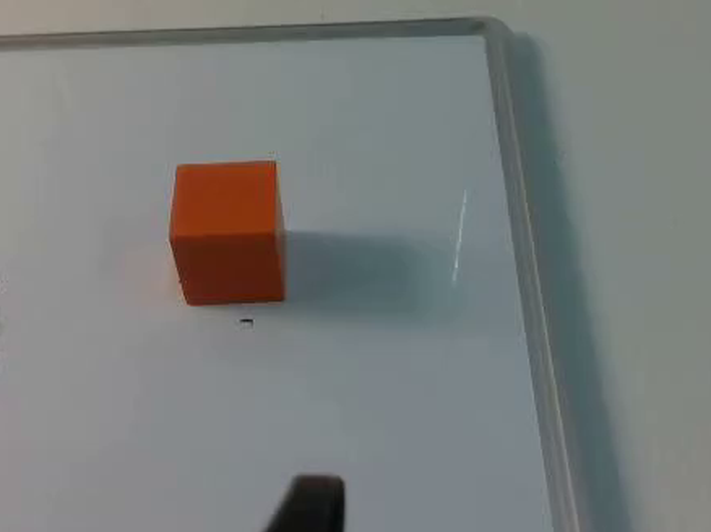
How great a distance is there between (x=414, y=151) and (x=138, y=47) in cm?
20.4

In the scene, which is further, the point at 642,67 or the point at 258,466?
the point at 642,67

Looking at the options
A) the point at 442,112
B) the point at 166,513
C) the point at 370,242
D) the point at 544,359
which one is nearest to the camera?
the point at 166,513

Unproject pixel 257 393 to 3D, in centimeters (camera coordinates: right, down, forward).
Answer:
(-4.5, 5.8, 45.3)

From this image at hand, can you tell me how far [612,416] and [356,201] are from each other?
180mm

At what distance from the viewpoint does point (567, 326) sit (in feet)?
1.559

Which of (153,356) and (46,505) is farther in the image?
(153,356)

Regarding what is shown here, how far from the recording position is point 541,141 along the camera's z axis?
565 millimetres

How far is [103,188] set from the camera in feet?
1.803

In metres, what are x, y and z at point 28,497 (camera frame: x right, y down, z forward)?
(-0.139, 0.098, 0.425)

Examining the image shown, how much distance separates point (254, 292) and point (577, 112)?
230mm

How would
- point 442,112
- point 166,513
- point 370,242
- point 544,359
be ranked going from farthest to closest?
point 442,112, point 370,242, point 544,359, point 166,513

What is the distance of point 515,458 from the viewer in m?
0.424

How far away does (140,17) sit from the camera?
0.669 metres

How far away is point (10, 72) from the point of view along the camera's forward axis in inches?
24.76

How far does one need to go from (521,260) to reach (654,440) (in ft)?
0.382

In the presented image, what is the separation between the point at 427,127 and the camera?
57.0cm

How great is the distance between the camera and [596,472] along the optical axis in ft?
1.381

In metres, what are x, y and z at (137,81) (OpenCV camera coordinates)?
(-0.134, -0.113, 0.615)

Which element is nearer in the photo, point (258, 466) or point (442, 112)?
point (258, 466)

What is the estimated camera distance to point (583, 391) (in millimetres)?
449

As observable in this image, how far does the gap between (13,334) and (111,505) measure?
0.109 m

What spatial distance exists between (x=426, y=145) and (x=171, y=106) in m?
0.156
